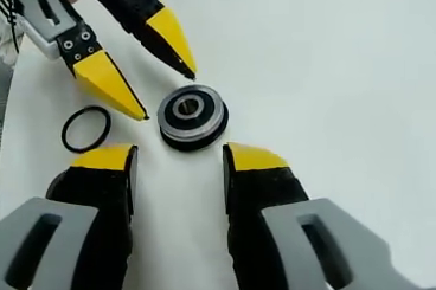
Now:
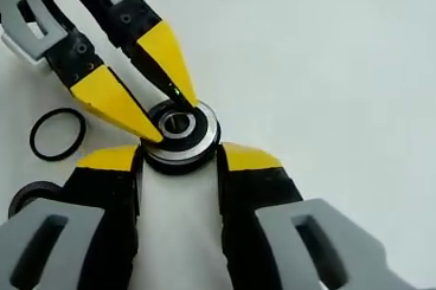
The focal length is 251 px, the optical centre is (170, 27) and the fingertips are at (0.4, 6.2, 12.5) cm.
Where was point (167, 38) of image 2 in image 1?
[170, 20]
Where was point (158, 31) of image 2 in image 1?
[162, 15]
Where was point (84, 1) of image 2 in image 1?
out of view
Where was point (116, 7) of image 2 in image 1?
out of view
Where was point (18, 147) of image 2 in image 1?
[51, 143]
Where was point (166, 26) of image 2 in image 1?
[169, 12]
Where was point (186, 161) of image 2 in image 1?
[196, 138]
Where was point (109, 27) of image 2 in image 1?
[122, 17]
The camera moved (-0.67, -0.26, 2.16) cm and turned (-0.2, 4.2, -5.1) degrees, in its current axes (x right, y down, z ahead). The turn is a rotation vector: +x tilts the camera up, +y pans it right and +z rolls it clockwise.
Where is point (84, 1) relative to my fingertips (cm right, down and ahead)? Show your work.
In image 1: out of view, so can't triangulate
Depth by eye ≈ 14.9 cm
Right of the camera ≈ -5.3 cm
Down from the camera ≈ -1.6 cm
Offset = (right, down, depth) − fingertips = (-5.3, -1.6, 14.9) − (0.4, 6.2, 12.5) = (-5.7, -7.8, 2.4) cm
Between the fingers? no
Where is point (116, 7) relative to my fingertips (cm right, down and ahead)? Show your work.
In image 1: out of view, so can't triangulate
Depth by eye ≈ 13.2 cm
Right of the camera = (x − centre x) × depth / focal length = (116 − 170) × 13.2 / 251 = -2.8 cm
Down from the camera = (y − centre y) × depth / focal length = (7 − 27) × 13.2 / 251 = -1.1 cm
Offset = (right, down, depth) − fingertips = (-2.8, -1.1, 13.2) − (0.4, 6.2, 12.5) = (-3.2, -7.3, 0.7) cm
Between the fingers? no
